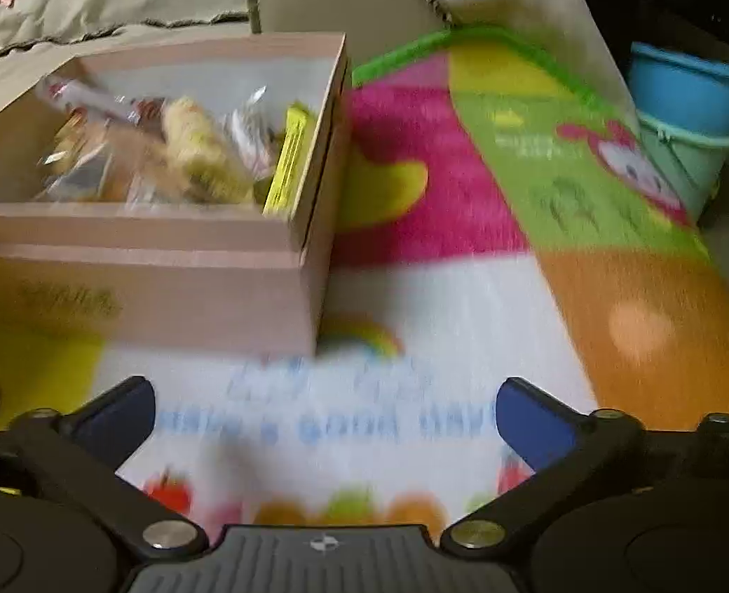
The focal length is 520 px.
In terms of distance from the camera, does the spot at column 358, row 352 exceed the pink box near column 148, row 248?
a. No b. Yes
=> b. Yes
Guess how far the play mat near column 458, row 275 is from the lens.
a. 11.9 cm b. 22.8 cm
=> b. 22.8 cm
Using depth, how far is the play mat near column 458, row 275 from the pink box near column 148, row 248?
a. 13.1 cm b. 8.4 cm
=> a. 13.1 cm
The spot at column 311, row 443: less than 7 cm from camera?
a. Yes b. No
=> b. No
